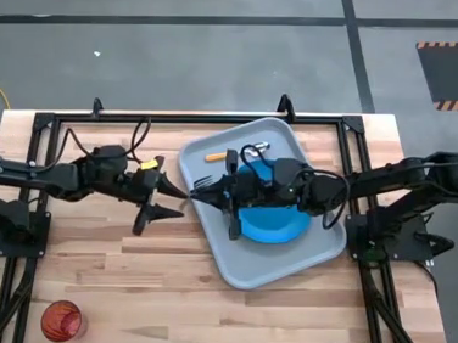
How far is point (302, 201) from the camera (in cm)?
74.6
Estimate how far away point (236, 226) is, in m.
0.746
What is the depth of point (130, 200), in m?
0.837
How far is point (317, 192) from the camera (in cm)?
77.0
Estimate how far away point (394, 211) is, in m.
0.855
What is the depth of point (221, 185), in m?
0.781
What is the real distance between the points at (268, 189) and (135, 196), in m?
0.274
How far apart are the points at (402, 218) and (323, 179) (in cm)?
22.4
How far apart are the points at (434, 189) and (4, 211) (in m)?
0.865
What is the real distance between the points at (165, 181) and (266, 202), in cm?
22.5
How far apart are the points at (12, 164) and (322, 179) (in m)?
0.600
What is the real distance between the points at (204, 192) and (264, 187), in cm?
12.3
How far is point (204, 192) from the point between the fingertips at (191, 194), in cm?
2.5
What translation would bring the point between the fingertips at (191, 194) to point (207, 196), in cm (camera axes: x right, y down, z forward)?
3.2, 0.4, -1.2
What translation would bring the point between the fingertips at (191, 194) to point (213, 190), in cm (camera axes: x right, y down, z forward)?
4.5, -0.8, -0.6
